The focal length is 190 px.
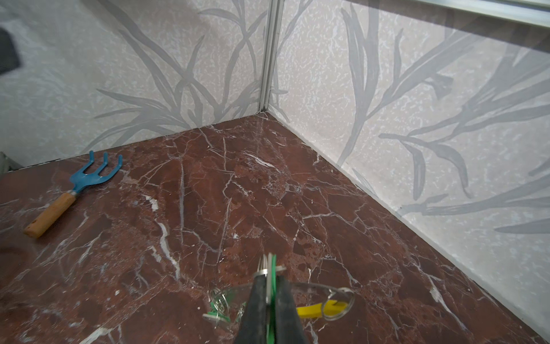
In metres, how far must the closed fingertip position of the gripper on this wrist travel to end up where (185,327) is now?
0.268

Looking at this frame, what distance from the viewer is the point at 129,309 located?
0.927 feet

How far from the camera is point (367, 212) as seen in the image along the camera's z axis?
479 mm

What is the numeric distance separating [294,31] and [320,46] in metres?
0.115

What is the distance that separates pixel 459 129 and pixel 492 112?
4.9 cm

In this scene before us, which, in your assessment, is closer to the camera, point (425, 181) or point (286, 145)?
point (425, 181)

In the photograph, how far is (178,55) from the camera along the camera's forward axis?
54.0 cm

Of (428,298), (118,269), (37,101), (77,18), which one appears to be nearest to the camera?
(118,269)

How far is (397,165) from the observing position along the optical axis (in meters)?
0.488

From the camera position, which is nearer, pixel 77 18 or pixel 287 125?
pixel 77 18

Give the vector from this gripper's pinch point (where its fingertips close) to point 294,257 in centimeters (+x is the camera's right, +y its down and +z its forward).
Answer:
(5.2, 10.2, 27.9)

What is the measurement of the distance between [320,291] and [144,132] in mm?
629

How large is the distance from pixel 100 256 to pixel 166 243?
0.329ft

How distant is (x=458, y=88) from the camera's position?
365 mm

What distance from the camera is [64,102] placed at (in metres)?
0.457

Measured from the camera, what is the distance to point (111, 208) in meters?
0.385

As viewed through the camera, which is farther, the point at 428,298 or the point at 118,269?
the point at 428,298

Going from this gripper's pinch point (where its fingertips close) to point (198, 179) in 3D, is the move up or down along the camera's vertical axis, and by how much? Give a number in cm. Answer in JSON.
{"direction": "up", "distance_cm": 3.6}

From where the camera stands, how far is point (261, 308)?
0.231 feet

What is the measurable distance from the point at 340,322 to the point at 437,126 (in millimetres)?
408

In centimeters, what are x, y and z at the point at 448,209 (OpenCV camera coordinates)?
(40.4, 7.6, 43.3)

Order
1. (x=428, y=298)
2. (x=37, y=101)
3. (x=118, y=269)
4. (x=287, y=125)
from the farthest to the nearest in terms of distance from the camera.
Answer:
(x=287, y=125), (x=37, y=101), (x=428, y=298), (x=118, y=269)

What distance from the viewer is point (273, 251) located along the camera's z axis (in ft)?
1.232

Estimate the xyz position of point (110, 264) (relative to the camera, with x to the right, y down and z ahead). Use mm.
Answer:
(-259, 140, 319)

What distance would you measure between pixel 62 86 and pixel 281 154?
0.544 meters

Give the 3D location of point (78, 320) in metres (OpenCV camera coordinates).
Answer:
(-0.261, 0.190, 0.266)

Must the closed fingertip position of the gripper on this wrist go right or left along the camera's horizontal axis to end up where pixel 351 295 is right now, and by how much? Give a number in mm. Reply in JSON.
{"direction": "right", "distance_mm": 145}
